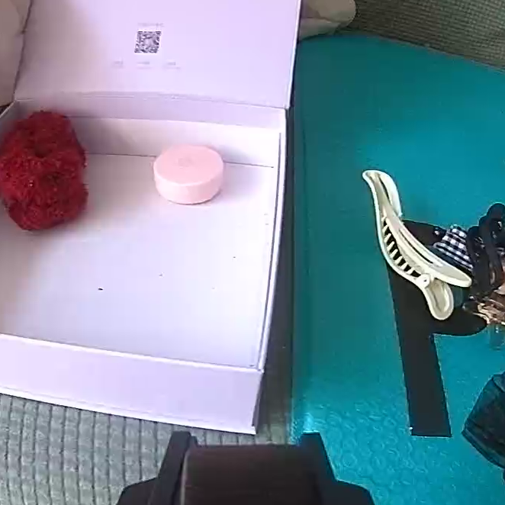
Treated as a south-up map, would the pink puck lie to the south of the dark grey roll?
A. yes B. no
A. yes
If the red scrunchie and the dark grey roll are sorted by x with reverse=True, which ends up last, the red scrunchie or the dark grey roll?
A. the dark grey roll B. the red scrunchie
B. the red scrunchie
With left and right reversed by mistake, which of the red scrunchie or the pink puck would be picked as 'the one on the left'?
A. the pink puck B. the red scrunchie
A. the pink puck
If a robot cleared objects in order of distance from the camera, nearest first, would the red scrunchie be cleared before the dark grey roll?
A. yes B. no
B. no
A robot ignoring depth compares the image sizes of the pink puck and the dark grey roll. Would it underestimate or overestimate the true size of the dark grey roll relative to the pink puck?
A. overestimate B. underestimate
A. overestimate
